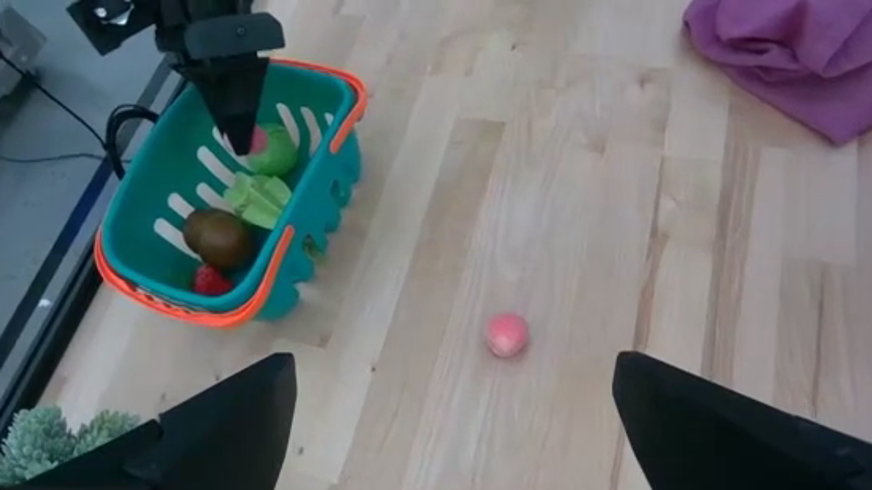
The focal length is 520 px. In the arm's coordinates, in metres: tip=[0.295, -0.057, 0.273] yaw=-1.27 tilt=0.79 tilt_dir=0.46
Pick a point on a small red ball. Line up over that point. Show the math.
Small red ball: at (506, 325)
Where the gripper would land: (492, 480)
Gap right in the image: about 0.017 m
Gap up in the image: about 0.107 m
Image right, in the arm's axes = (cos(yaw), sin(yaw)) = (cos(-1.27), sin(-1.27)) = (0.296, -0.955)
Image up, in the arm's axes = (-sin(yaw), cos(yaw)) = (0.955, 0.296)
Move = gap right * image right + gap up * image up = 0.017 * (0.296, -0.955) + 0.107 * (0.955, 0.296) = (0.107, 0.015) m
Goal = tip + move = (0.295, -0.057) + (0.107, 0.015) = (0.402, -0.042) m
Distance to move = sqrt(0.107^2 + 0.015^2) = 0.108 m
Already lined up (within 0.02 m)? 0.108 >= 0.02, so no
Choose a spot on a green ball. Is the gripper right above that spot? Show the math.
Green ball: at (273, 160)
Where the gripper would land: (492, 480)
Gap right in the image: about -0.184 m
Gap up in the image: about 0.279 m
Image right, in the arm's axes = (cos(yaw), sin(yaw)) = (cos(-1.27), sin(-1.27)) = (0.296, -0.955)
Image up, in the arm's axes = (-sin(yaw), cos(yaw)) = (0.955, 0.296)
Move = gap right * image right + gap up * image up = -0.184 * (0.296, -0.955) + 0.279 * (0.955, 0.296) = (0.212, 0.258) m
Goal = tip + move = (0.295, -0.057) + (0.212, 0.258) = (0.507, 0.201) m
Distance to move = sqrt(0.212^2 + 0.258^2) = 0.334 m
Lined up (within 0.02 m)? 0.334 >= 0.02, so no
